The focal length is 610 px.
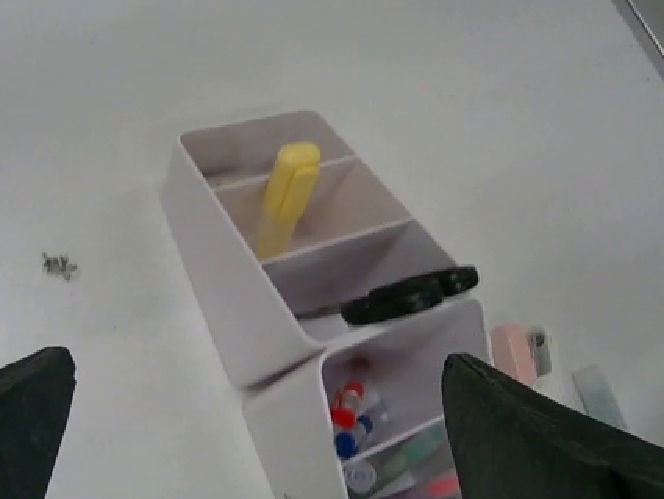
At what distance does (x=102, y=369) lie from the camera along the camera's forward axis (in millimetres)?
342

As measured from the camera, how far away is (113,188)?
0.385 metres

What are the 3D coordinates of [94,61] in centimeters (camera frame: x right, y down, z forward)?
(-16.3, -12.8, 41.3)

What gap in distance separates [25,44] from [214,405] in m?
0.269

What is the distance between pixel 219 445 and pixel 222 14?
317 millimetres

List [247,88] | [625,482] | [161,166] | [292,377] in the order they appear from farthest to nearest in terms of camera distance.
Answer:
[247,88] → [161,166] → [292,377] → [625,482]

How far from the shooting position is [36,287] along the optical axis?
13.55 inches

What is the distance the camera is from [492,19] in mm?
591

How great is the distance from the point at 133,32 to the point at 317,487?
335mm

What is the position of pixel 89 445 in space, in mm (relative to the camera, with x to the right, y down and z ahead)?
(-136, 109, 325)

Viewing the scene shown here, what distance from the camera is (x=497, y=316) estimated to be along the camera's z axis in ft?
1.540

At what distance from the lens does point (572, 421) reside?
0.328 feet

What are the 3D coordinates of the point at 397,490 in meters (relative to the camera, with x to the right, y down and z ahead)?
(0.036, 0.133, 0.332)

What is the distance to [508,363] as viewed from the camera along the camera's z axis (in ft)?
1.442

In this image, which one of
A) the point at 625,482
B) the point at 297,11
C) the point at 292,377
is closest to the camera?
the point at 625,482

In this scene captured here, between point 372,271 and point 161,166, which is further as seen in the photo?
point 161,166

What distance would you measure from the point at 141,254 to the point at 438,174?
0.801ft

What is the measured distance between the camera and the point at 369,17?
20.84 inches

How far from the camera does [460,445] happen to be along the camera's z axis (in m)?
0.134

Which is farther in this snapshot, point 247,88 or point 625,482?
point 247,88

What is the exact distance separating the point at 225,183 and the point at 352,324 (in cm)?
16.3

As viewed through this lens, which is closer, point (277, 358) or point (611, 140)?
point (277, 358)

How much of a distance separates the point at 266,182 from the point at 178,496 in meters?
0.184
